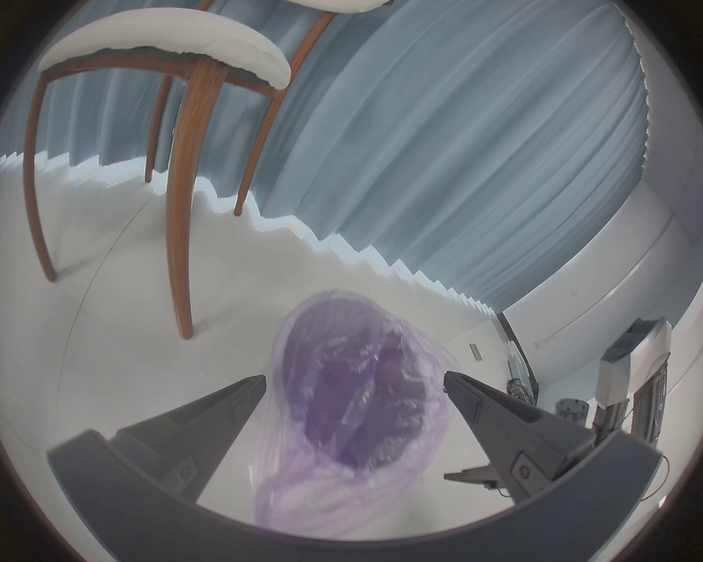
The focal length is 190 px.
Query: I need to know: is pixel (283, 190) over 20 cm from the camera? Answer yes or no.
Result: yes
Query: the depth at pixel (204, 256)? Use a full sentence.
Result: The estimated depth of pixel (204, 256) from the camera is 41.0 cm.
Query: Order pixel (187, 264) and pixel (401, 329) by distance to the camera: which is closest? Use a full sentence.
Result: From the camera's viewpoint, the closer of pixel (187, 264) and pixel (401, 329) is pixel (187, 264).
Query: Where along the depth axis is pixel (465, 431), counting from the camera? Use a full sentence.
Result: The distance between the lens and pixel (465, 431) is 56.7 cm.
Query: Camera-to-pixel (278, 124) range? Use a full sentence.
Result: The scene depth at pixel (278, 124) is 44.1 cm.
